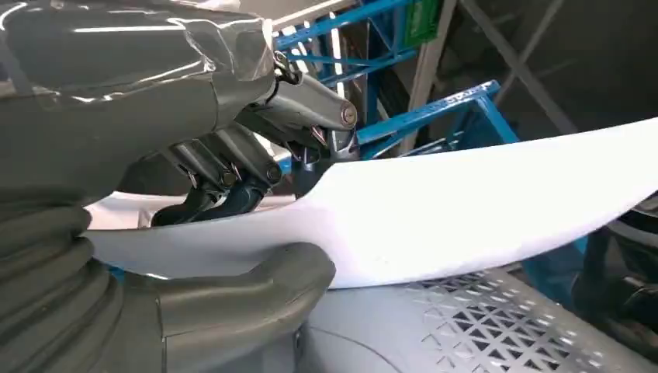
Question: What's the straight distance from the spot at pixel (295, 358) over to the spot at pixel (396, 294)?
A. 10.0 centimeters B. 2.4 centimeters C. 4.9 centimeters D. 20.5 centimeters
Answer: C

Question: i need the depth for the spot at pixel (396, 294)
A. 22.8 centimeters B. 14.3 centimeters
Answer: B

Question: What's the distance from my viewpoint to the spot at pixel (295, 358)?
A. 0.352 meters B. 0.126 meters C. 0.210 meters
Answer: B

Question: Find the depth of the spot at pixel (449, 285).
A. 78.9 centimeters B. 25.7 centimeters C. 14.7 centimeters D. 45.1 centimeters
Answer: C

